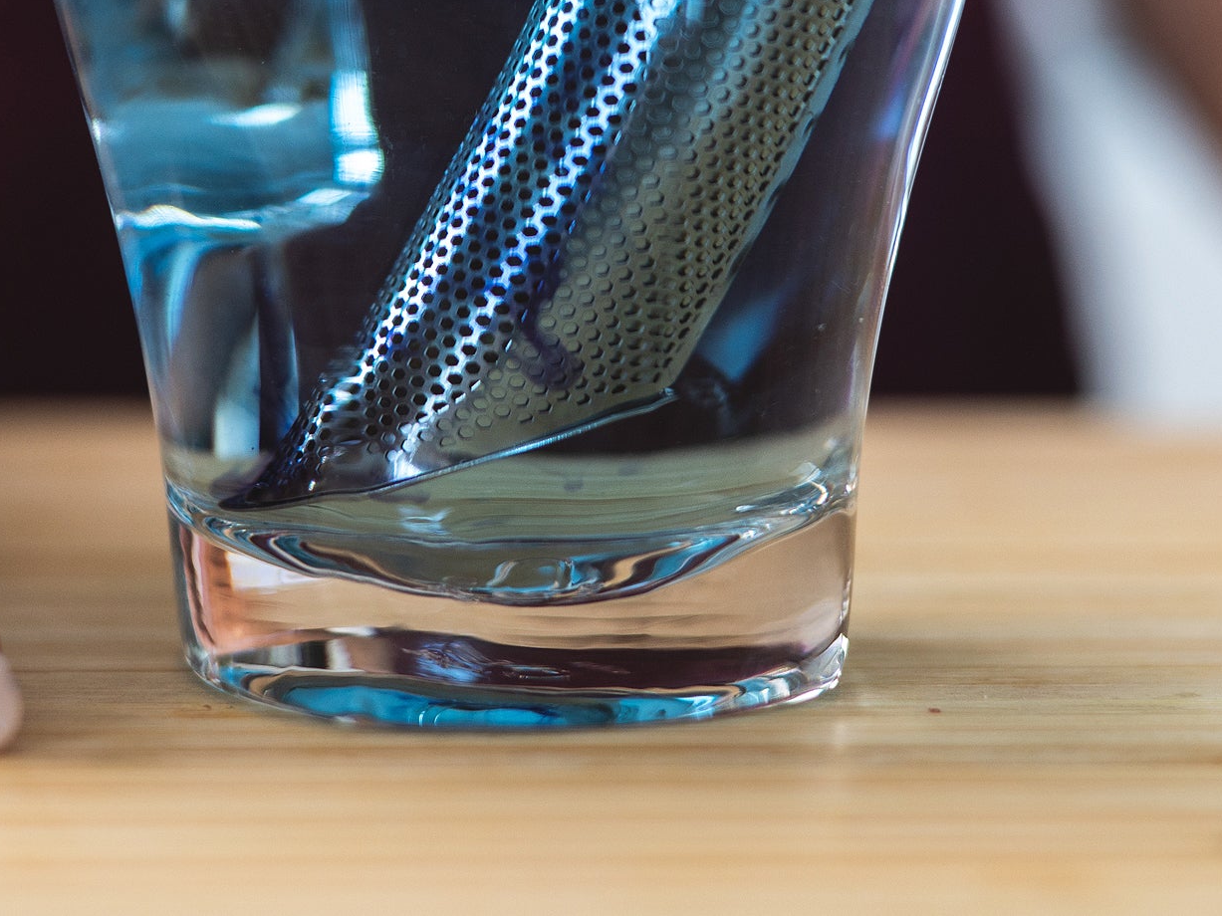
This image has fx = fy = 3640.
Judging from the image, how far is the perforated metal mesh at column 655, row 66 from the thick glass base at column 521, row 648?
4.5 centimetres
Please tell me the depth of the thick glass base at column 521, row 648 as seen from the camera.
27.3 centimetres
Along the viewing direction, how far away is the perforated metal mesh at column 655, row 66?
26.6 centimetres
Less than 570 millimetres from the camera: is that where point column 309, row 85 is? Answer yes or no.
Yes
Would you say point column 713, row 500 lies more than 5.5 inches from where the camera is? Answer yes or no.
Yes
